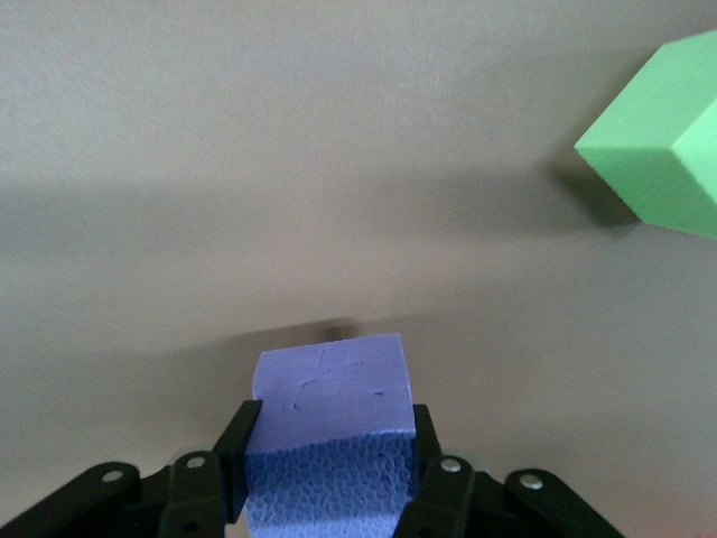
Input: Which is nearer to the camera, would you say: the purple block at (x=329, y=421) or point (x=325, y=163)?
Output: the purple block at (x=329, y=421)
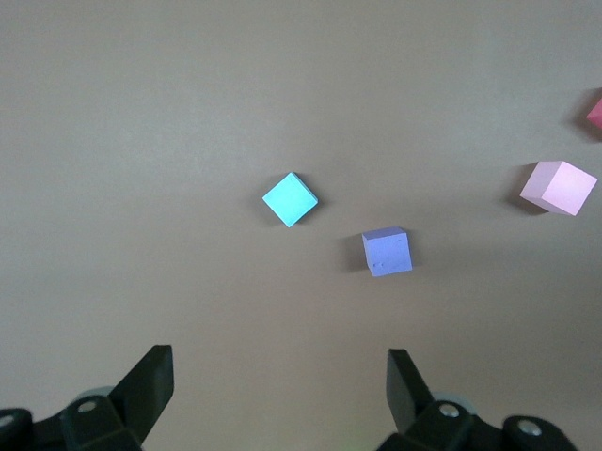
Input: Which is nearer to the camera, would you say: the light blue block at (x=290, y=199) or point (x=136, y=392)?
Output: point (x=136, y=392)
